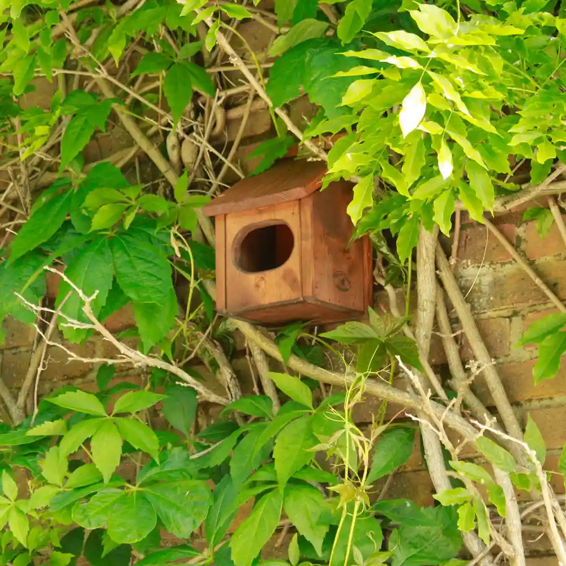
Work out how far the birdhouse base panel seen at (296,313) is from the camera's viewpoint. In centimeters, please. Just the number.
238.0
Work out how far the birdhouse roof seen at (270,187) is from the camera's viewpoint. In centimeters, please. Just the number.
234.3
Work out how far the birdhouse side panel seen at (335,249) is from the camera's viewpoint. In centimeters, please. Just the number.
235.1
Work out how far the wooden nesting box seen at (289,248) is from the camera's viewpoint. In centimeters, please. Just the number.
251.0
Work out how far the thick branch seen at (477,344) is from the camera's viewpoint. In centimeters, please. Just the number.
240.1
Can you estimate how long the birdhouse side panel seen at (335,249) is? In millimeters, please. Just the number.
204
